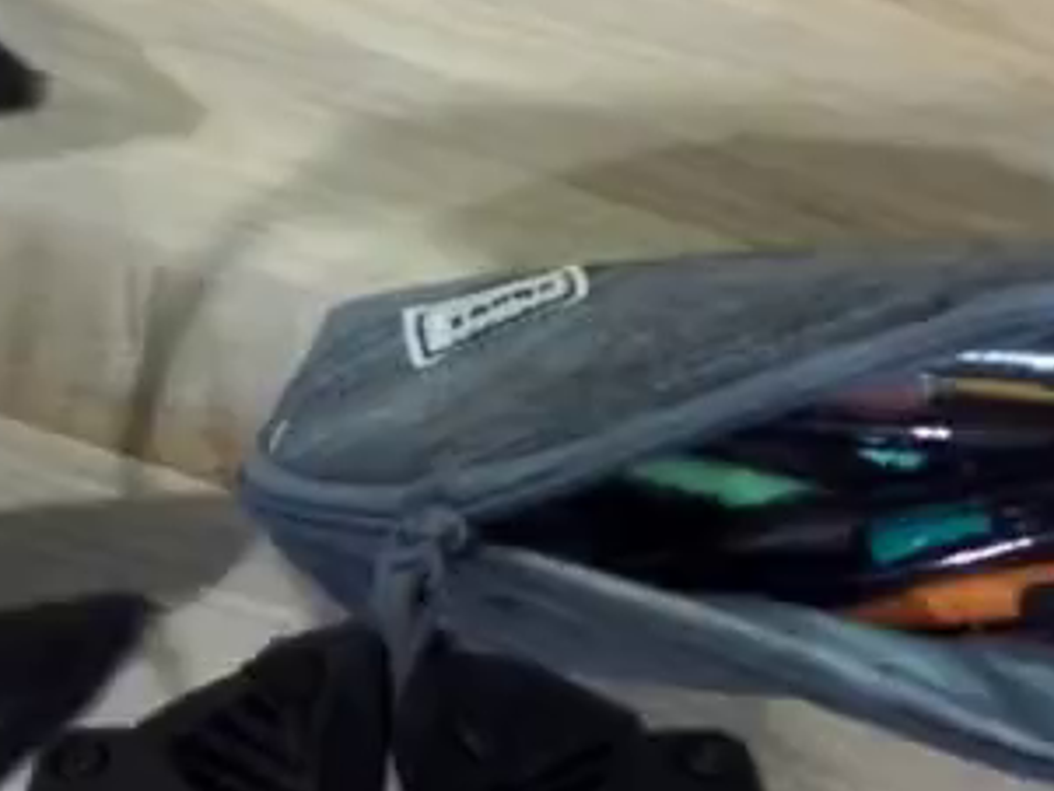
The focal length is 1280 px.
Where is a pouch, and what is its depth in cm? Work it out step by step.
Location: (488, 390)
Edge pixels: (856, 717), (870, 248)
Span in pixels = sqrt((870 - 856)^2 + (717 - 248)^2) = 469 px
Real span ≈ 7.9 cm
Depth = focal length * real span / span in pixels = 1280 * 7.9 / 469 = 21.6 cm
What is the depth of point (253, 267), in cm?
29.8
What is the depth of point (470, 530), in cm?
21.0
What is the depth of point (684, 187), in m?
0.29
